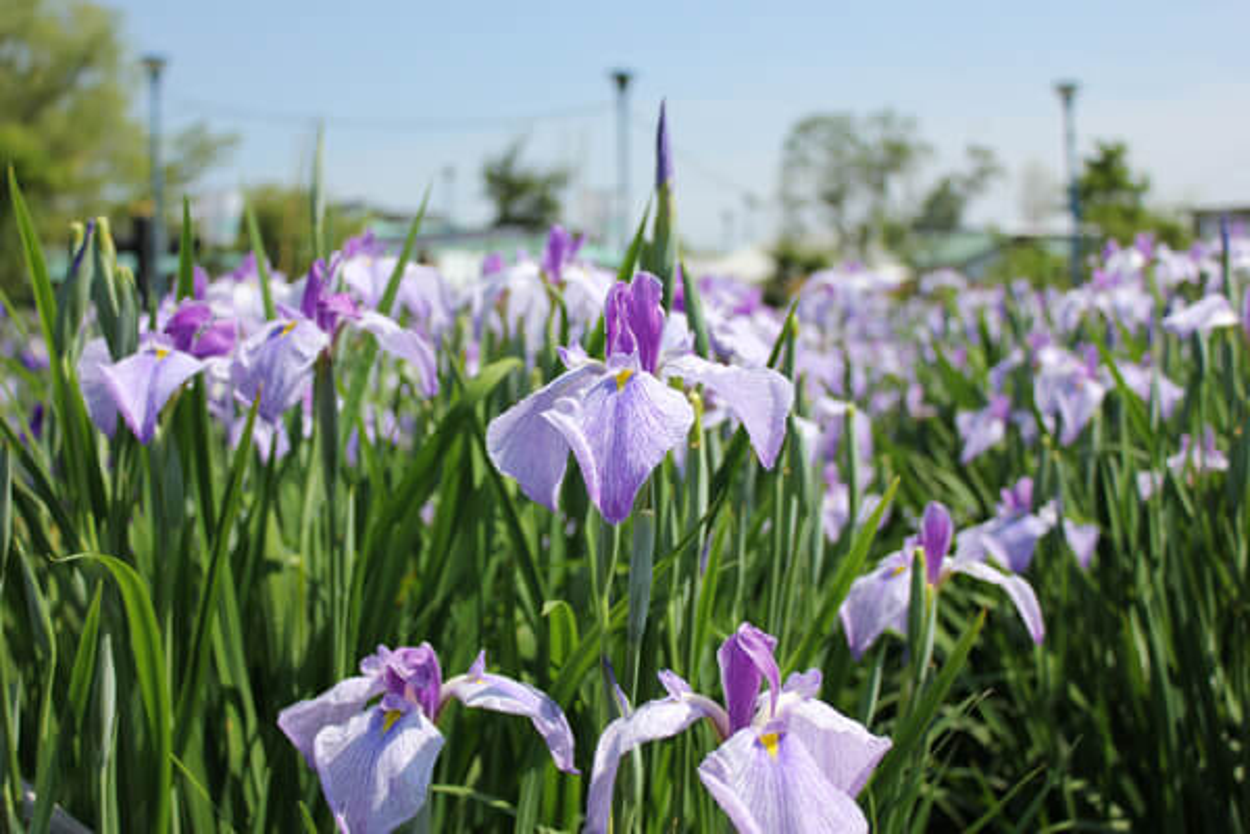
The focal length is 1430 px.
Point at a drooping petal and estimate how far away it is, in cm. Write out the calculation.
Location: (621, 434)
Opposite edges: (590, 497), (648, 374)
Apparent span = sqrt((648 - 590)^2 + (497 - 374)^2) = 136 px
Actual span: about 5.8 cm
Depth = focal length * actual span / apparent span = 1430 * 5.8 / 136 = 61.0 cm
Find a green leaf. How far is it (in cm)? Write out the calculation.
Location: (186, 255)
Opposite edges: (186, 197), (186, 297)
Apparent span = 297 - 197 = 100 px
Actual span: about 6.1 cm
Depth = focal length * actual span / apparent span = 1430 * 6.1 / 100 = 87.2 cm
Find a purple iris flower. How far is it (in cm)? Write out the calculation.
Location: (628, 407)
Opposite edges: (490, 455), (771, 370)
Apparent span = sqrt((771 - 490)^2 + (455 - 370)^2) = 294 px
Actual span: about 13.0 cm
Depth = focal length * actual span / apparent span = 1430 * 13.0 / 294 = 63.2 cm
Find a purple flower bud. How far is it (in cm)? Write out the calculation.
Location: (663, 153)
Opposite edges: (663, 103), (665, 186)
Apparent span = sqrt((665 - 663)^2 + (186 - 103)^2) = 83 px
Actual span: about 4.4 cm
Depth = focal length * actual span / apparent span = 1430 * 4.4 / 83 = 75.8 cm
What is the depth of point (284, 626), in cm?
89.6
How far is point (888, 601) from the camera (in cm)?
84.9
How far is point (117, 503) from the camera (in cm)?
77.8
